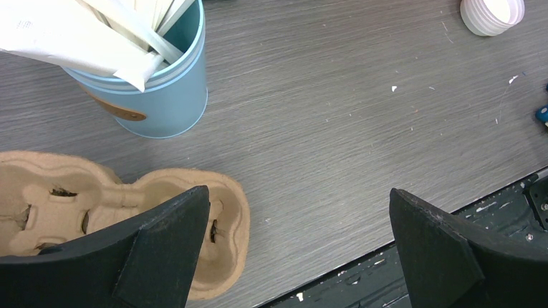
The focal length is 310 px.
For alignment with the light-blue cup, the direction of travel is left.
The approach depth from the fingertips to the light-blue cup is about 11.6 centimeters.
